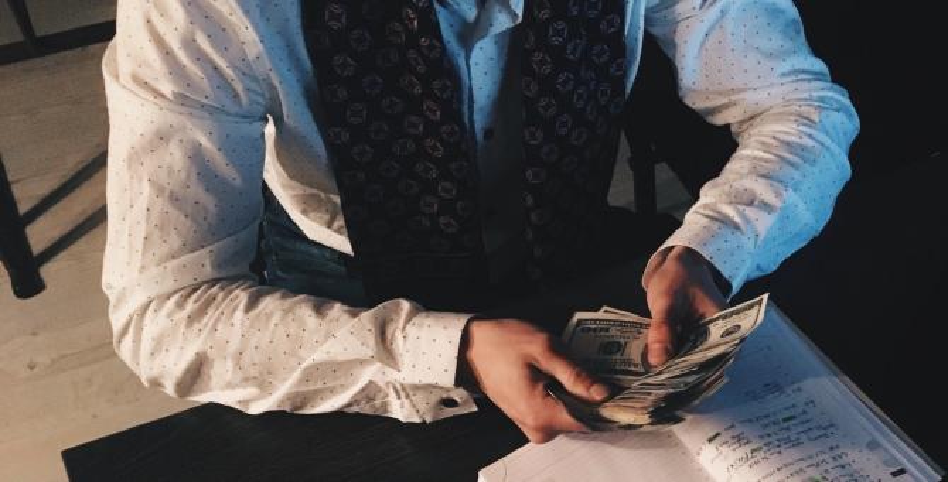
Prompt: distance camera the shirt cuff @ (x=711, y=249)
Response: About 44.9 in.

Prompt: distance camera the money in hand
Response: About 37.5 in.

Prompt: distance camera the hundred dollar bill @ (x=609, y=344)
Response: About 41.7 in.

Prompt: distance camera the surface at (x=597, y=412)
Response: About 39.1 in.

